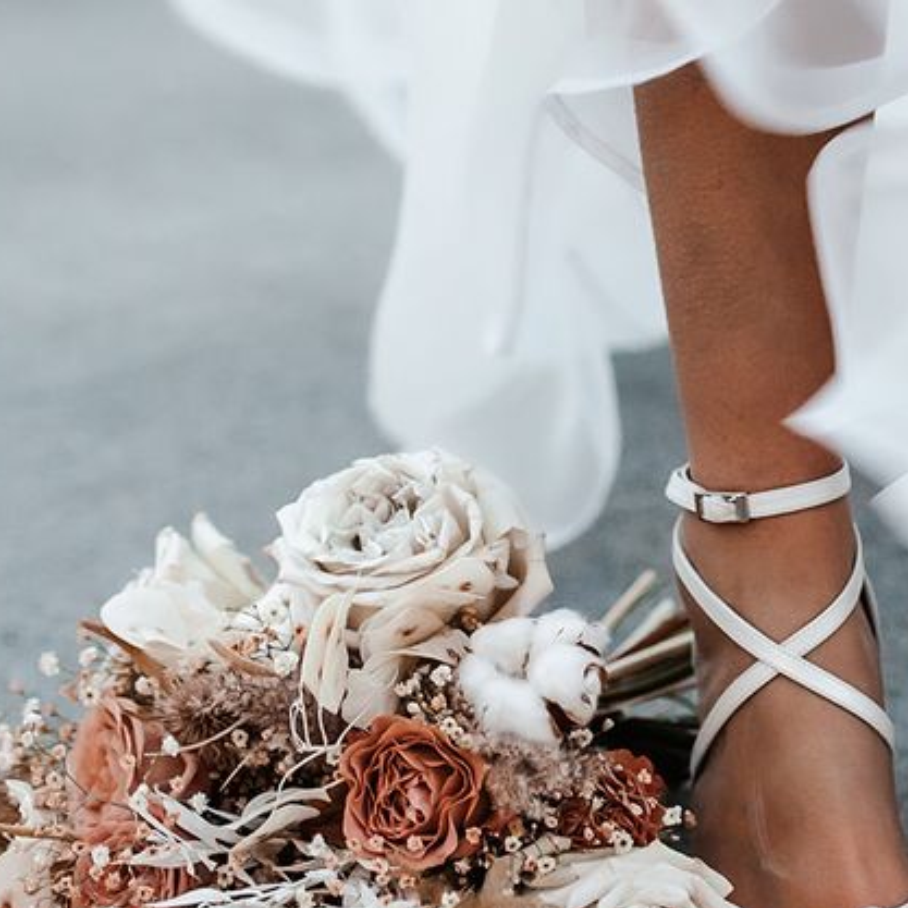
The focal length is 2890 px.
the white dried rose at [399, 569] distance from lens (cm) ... 101.4
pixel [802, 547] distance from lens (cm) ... 106.3
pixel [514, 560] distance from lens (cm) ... 105.4
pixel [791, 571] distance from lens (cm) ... 106.3
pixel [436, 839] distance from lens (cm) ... 97.6
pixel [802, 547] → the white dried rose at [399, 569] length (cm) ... 15.1
